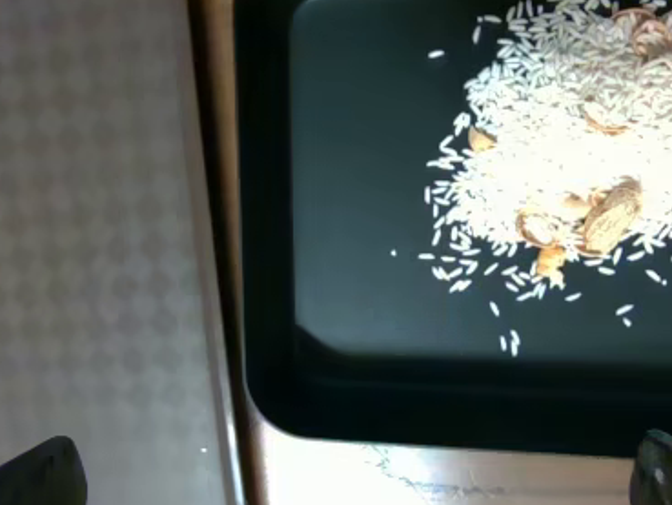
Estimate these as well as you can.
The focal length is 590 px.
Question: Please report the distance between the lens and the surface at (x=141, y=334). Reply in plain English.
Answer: The surface at (x=141, y=334) has a depth from the camera of 278 millimeters.

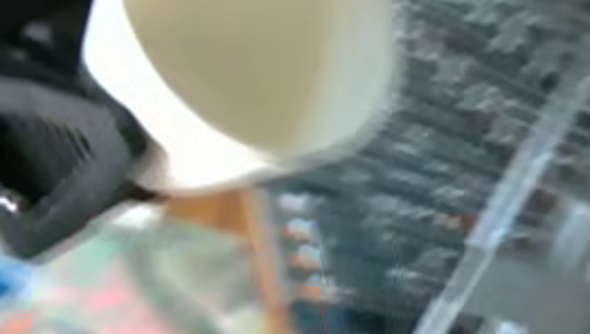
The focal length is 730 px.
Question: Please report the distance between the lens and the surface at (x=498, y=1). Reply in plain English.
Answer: The surface at (x=498, y=1) has a depth from the camera of 515 millimeters.

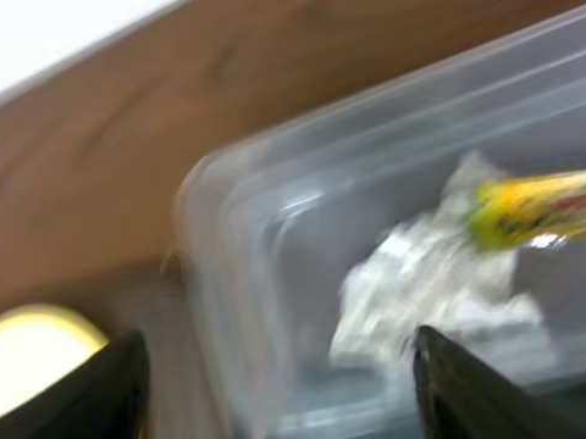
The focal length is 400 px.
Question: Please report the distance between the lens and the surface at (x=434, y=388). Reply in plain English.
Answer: The surface at (x=434, y=388) has a depth from the camera of 84 millimeters.

